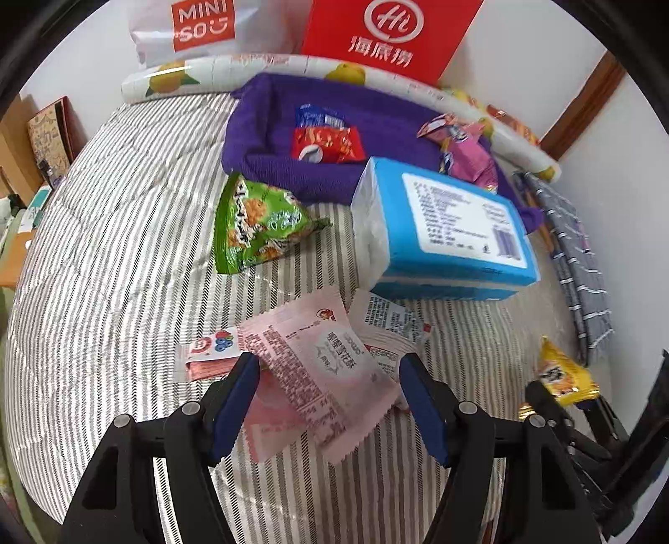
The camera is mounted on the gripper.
The additional distance from the camera to point (446,315), beyond point (476,239), is 41 mm.
The additional distance from the camera to point (154,136), beyond point (155,340), is 67 mm.
The additional distance from the camera to point (366,80), beyond point (169,257), is 97 mm.
Point (160,301) lies at roughly 147 mm from the camera.
The real-world distance between point (154,136) and point (476,239) is approximately 339 mm.
